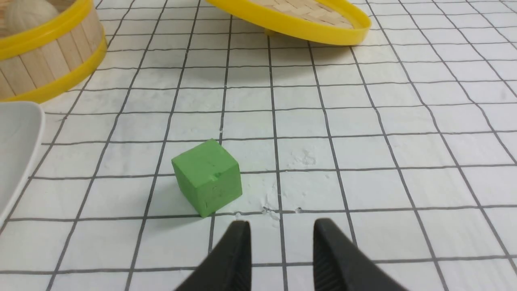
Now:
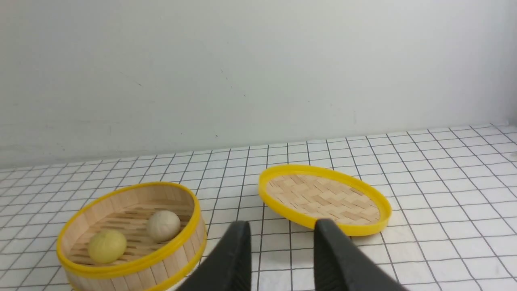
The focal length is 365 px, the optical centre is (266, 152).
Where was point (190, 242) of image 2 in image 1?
[72, 40]
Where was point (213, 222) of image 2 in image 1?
[119, 33]
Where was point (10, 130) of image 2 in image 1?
out of view
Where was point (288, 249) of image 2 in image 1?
[223, 66]
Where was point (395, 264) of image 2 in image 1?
[369, 85]
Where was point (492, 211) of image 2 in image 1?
[497, 35]
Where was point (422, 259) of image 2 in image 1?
[406, 81]
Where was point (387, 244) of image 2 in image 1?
[361, 64]
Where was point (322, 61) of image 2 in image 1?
out of view
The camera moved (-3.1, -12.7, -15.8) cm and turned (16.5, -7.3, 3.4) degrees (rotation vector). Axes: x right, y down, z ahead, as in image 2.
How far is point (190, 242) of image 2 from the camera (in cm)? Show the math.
Match in image 1: (72, 40)
Lens distortion: small
Without the rotation = (72, 40) rotated by (-16.5, 7.3, -3.4) degrees = (132, 161)
Shift in y = 161 - 242 = -81 px
Pixels from centre = 161 - 152 = 9 px
Depth = (focal length * move down - pixels from centre * move ahead) / shift = (365 * (-12.7) - 9 * (-15.8)) / (-81) = (-4635.5 - (-142.2)) / (-81) = -4493.3 / (-81) = 55.5 cm
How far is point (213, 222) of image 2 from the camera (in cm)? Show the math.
Match in image 1: (119, 33)
Lens distortion: small
Without the rotation = (119, 33) rotated by (-16.5, 7.3, -3.4) degrees = (173, 151)
Shift in y = 151 - 222 = -71 px
Pixels from centre = 151 - 152 = -1 px
Depth = (focal length * move down - pixels from centre * move ahead) / shift = (365 * (-12.7) - (-1) * (-15.8)) / (-71) = (-4635.5 - 15.8) / (-71) = -4651.3 / (-71) = 65.5 cm
